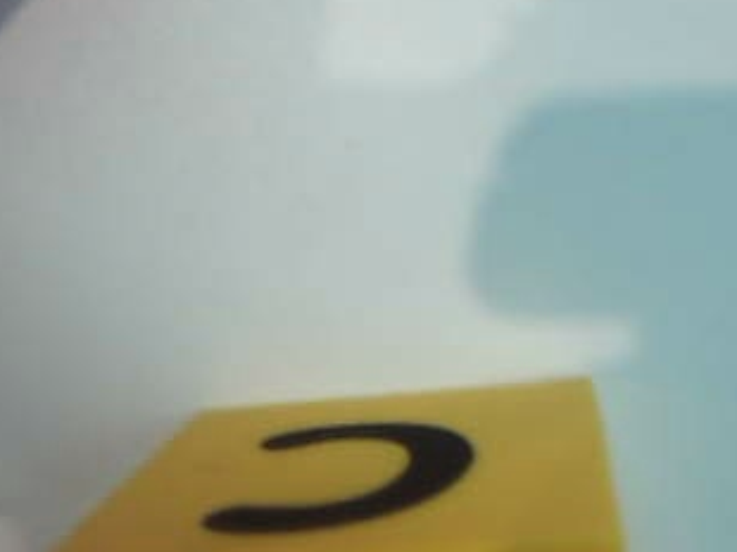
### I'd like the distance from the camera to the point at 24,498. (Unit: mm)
About 142 millimeters.

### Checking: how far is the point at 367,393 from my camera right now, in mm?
About 133 millimeters.

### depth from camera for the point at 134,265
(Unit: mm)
About 135 millimeters.

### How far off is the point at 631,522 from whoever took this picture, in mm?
About 129 millimeters.

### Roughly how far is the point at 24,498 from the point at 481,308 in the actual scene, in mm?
About 63 millimeters.

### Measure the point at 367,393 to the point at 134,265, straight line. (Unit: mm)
About 31 millimeters.

